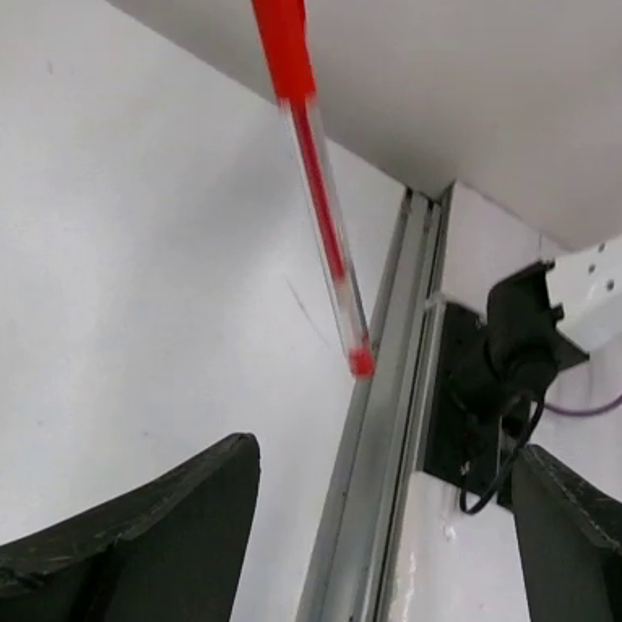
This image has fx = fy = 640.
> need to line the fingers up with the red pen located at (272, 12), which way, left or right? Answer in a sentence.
Aligning the TCP with the red pen located at (272, 12) requires a shift to the left.
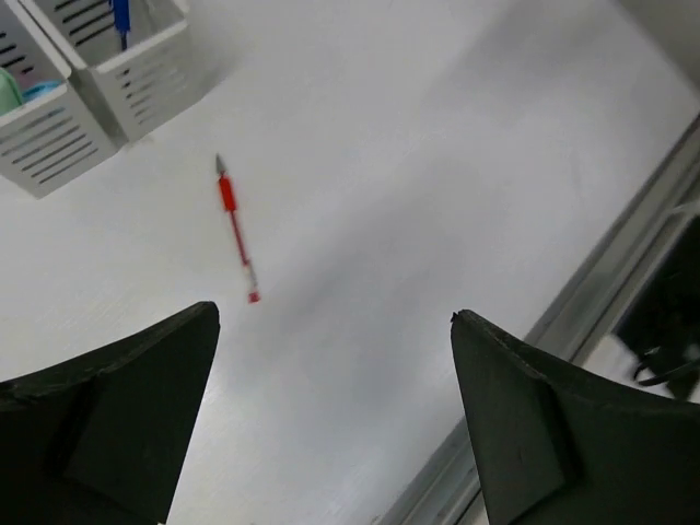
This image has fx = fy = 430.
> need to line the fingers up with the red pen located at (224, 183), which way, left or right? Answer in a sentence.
Aligning the TCP with the red pen located at (224, 183) requires a shift to the left.
